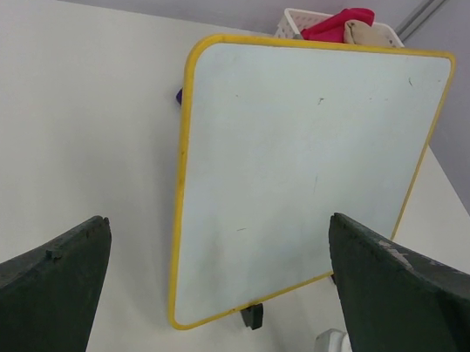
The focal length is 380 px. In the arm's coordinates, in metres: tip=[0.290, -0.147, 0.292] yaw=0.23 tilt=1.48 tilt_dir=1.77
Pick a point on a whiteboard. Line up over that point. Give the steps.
Whiteboard: pixel (308, 113)
Going straight down, the gripper lands at: (110, 345)
Offset right in the image ~ 0.116 m
Offset up in the image ~ 0.167 m
Image right, in the arm's axes = (cos(yaw), sin(yaw)) = (cos(0.23), sin(0.23)) = (0.974, 0.228)
Image up, in the arm's axes = (-sin(yaw), cos(yaw)) = (-0.228, 0.974)
Move = offset right * image right + offset up * image up = 0.116 * (0.974, 0.228) + 0.167 * (-0.228, 0.974) = (0.075, 0.189) m
Goal = tip + move = (0.290, -0.147) + (0.075, 0.189) = (0.365, 0.042) m
Length of the move = sqrt(0.075**2 + 0.189**2) = 0.203 m
Lined up before the move (within 0.02 m)? 0.203 >= 0.02, so no
